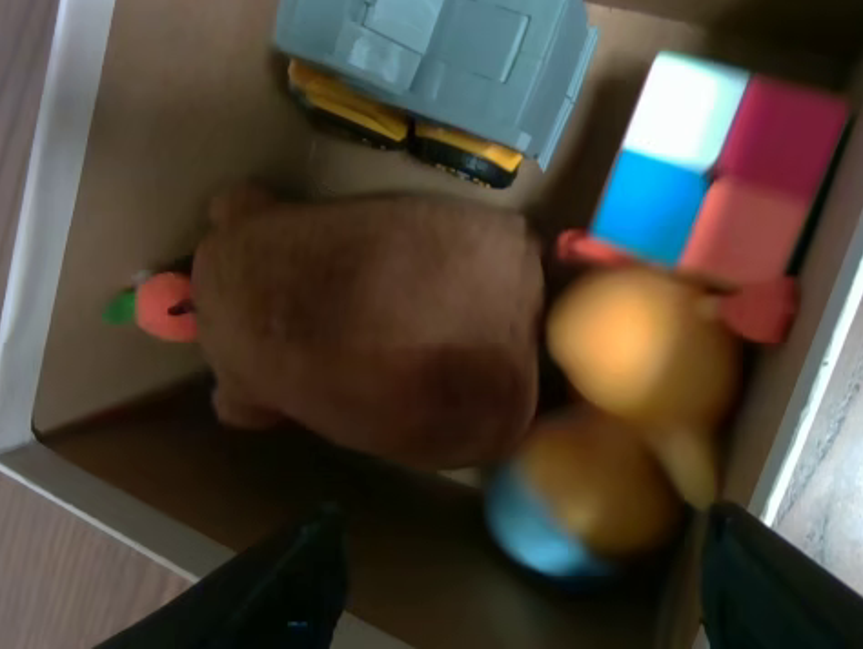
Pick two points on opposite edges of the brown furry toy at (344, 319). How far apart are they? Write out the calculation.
Real span ~ 6.4 cm
Endpoints: (337, 444), (351, 198)
Span in pixels = sqrt((351 - 337)**2 + (444 - 198)**2) = 246 px
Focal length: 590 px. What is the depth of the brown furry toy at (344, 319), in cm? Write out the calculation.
Distance = focal length * real span / span in pixels = 590 * 6.4 / 246 = 15.3 cm
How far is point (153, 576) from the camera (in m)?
0.274
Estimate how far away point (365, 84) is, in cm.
15.5
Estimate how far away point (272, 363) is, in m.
0.145
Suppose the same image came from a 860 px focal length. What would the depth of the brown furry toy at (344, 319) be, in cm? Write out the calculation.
Distance = focal length * real span / span in pixels = 860 * 6.4 / 246 = 22.4 cm
